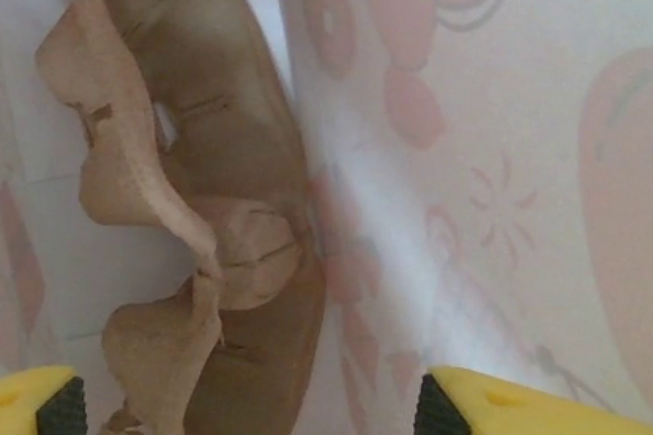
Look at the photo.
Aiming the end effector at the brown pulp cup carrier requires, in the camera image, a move up.
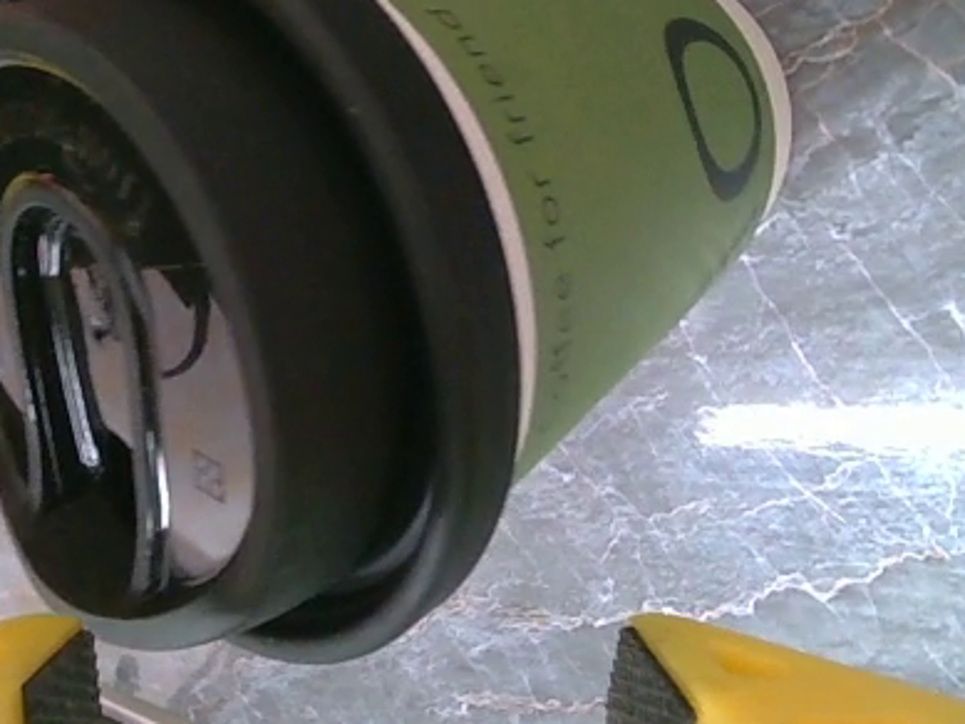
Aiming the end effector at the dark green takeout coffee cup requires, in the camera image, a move up.
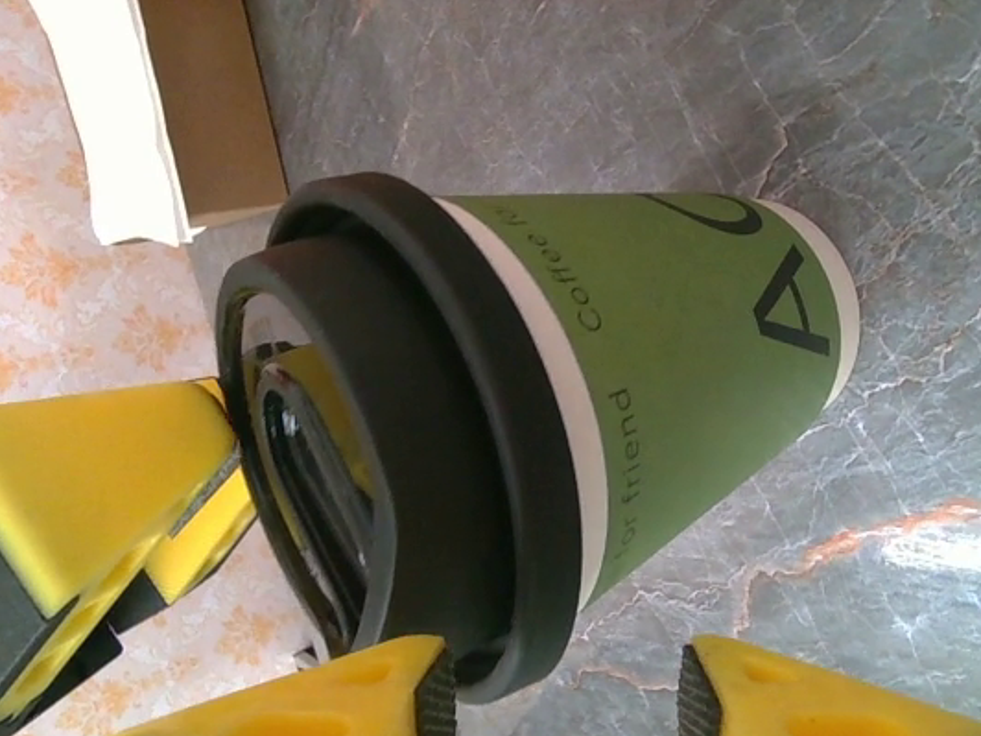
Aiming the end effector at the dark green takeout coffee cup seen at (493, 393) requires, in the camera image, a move up.
